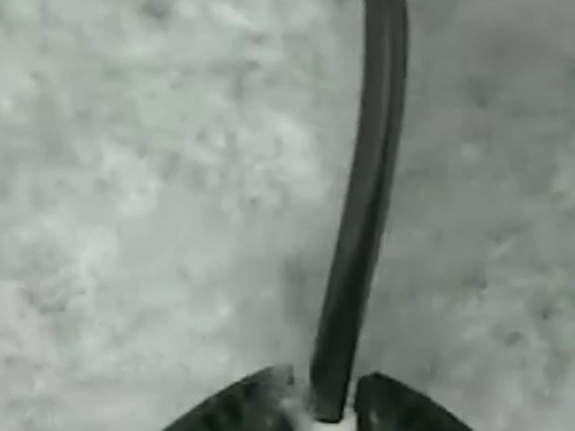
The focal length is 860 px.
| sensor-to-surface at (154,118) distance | 11.2 centimetres |
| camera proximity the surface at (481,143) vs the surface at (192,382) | The surface at (481,143) |
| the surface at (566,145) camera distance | 10.6 centimetres |
